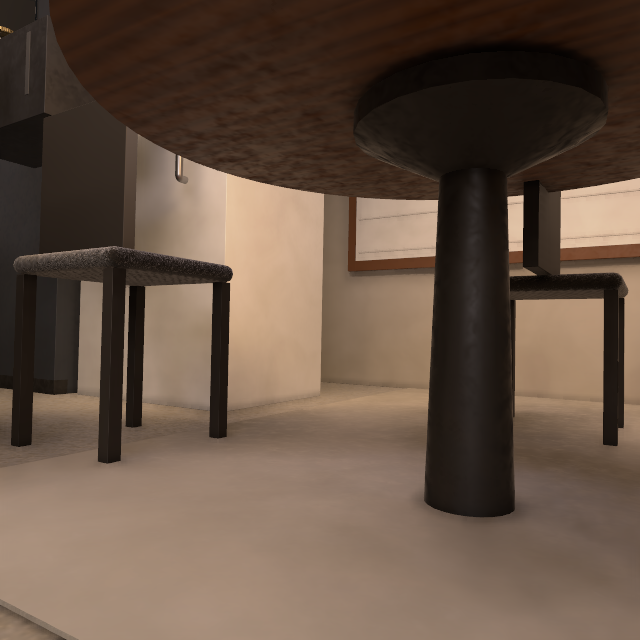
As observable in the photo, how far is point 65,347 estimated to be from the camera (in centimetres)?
254.4

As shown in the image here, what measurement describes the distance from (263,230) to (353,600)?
1.83m

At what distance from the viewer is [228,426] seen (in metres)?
1.71

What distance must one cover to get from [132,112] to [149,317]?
1.34 m

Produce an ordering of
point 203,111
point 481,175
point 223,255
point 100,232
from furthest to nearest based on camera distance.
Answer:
1. point 223,255
2. point 100,232
3. point 203,111
4. point 481,175

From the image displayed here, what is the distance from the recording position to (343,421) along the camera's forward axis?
1845mm

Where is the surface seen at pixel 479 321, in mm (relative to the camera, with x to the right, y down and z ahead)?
(271, 3, 913)

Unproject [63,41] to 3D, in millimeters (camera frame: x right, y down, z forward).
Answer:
(-380, -412, 796)

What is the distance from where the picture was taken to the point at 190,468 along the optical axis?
117.5cm

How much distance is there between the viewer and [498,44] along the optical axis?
782 mm

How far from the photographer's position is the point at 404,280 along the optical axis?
10.334 feet

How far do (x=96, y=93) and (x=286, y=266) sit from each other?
58.24 inches

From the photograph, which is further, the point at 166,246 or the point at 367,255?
the point at 367,255

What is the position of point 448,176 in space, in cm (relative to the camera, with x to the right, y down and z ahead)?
(22.9, -25.5, 95.7)

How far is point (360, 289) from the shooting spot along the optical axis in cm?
330.1

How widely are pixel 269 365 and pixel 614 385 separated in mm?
1316

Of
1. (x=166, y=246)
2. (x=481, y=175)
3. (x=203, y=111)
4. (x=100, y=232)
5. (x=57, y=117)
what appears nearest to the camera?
(x=481, y=175)

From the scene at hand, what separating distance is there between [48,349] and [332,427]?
1.56 m

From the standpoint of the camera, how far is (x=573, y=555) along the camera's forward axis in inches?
29.30

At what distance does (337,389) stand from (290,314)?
0.72m

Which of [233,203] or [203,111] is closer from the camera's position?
[203,111]

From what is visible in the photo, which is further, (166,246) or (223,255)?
(166,246)

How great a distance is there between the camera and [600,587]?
0.65m
